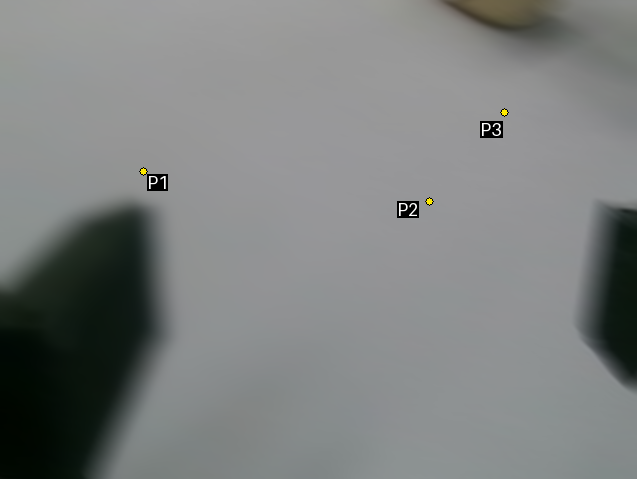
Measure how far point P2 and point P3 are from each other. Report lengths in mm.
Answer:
102
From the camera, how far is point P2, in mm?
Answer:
270
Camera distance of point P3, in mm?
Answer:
337
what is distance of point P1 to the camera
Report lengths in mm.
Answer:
245
